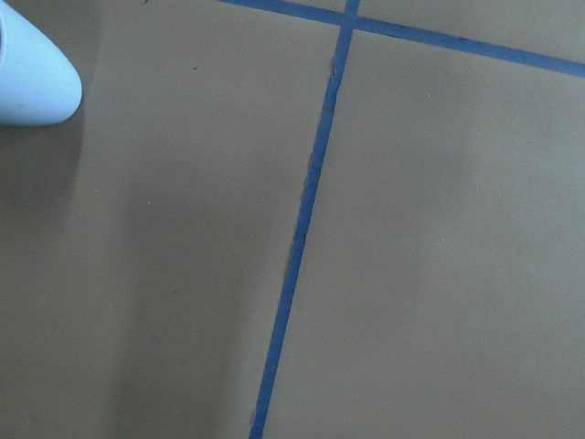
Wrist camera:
Looking through the camera, the point at column 336, row 216 is about 33 centimetres away.
From the viewpoint of this photo, the point at column 407, row 91 is 33 centimetres away.
The range from the camera to the point at column 180, row 147 is 33 centimetres.
The camera's distance to the point at column 30, row 219 comes out to 34 centimetres.
From where the picture was taken, the point at column 79, row 81 is about 33 centimetres away.
The camera sees the point at column 393, row 132 at a depth of 33 centimetres.
The point at column 294, row 206 lies at roughly 33 centimetres from the camera.
